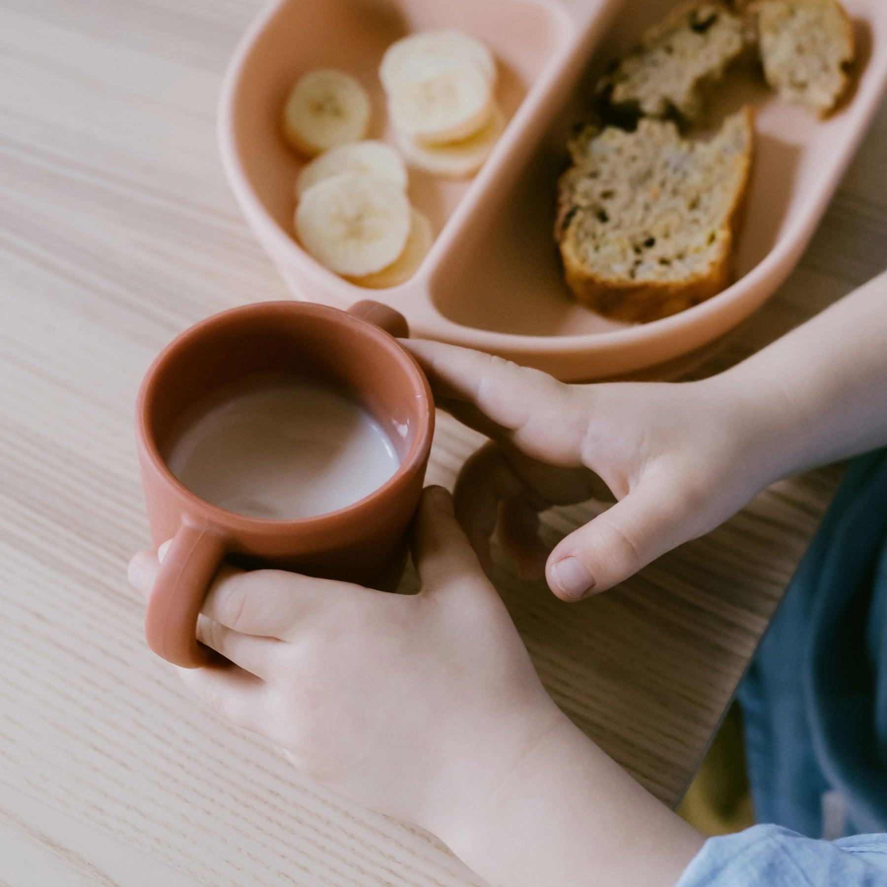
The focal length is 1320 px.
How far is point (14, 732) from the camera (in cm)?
31.0
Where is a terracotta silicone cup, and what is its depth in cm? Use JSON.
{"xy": [277, 541], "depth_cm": 26.9}
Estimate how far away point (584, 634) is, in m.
0.333
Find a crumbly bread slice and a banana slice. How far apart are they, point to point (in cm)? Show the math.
Crumbly bread slice: at (653, 216), depth: about 40.8 cm
Banana slice: at (435, 50), depth: about 44.3 cm
Difference across the image: about 9.1 cm
Depth difference = 44.3 - 40.8 = 3.5 cm
Total distance = sqrt(difference across the image^2 + depth difference^2) = sqrt(9.1^2 + 3.5^2) = 9.7 cm
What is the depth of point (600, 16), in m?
0.430
